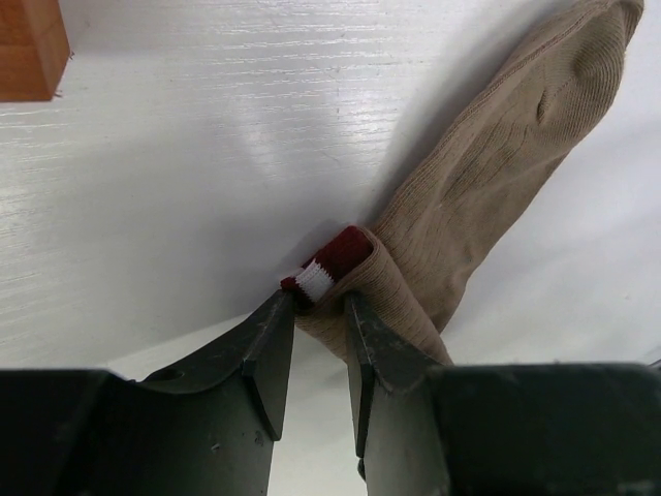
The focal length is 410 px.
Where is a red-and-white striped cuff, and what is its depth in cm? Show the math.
Position in the image: (349, 248)
Edge pixels: (294, 295), (365, 237)
Span in the image = √((365 - 294)² + (295 - 237)²) = 92 px
True span ≈ 3.3 cm
Distance from the camera = focal length × true span / span in the image = 410 × 3.3 / 92 = 14.7 cm
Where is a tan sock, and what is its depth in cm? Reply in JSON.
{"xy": [441, 222], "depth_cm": 16.5}
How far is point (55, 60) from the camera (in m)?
0.062
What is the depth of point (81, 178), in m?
0.103
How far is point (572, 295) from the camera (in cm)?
26.0
